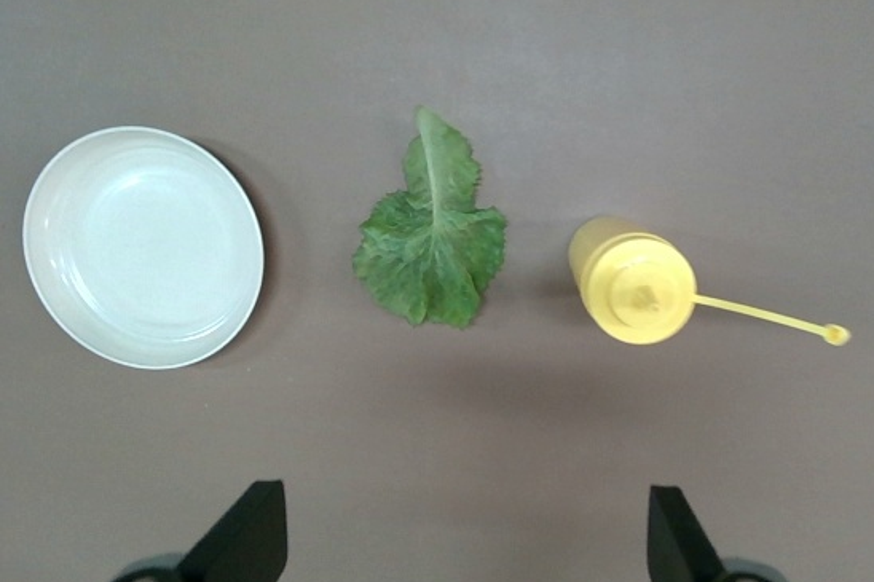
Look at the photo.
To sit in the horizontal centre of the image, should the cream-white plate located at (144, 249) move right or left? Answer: right
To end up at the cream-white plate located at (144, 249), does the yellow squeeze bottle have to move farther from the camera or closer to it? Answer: farther
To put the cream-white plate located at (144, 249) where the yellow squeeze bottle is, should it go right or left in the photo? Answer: right
